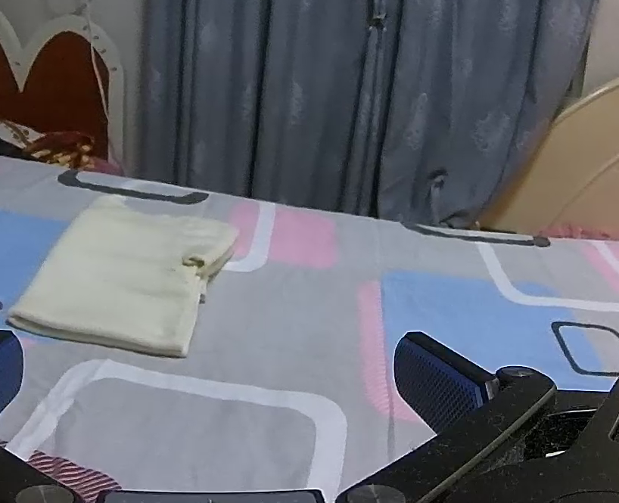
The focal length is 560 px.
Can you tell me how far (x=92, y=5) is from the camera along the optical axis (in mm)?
1582

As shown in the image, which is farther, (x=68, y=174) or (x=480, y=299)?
(x=68, y=174)

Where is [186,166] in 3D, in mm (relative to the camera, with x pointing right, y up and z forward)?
(-365, 253, 1649)

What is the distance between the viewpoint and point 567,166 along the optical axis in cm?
160.3

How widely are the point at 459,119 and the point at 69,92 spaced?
119.0cm

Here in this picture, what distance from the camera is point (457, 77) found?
1.485 meters

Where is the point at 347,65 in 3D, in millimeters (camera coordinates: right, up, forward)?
(121, 534, 1580)

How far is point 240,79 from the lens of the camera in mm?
1561

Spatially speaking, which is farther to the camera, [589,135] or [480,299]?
[589,135]

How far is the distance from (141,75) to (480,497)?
1725mm

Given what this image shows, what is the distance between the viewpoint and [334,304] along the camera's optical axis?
24.08 inches

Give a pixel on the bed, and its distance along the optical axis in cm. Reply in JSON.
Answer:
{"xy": [363, 318], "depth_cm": 59.6}

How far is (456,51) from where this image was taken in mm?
1461

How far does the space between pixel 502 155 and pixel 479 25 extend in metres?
0.369

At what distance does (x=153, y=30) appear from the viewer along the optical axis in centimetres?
151.7

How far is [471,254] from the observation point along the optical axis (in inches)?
30.34

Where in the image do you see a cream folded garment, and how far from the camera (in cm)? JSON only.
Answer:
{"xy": [128, 279], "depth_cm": 56.7}

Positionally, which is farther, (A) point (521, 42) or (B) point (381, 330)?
(A) point (521, 42)

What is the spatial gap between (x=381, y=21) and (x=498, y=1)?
0.346 meters
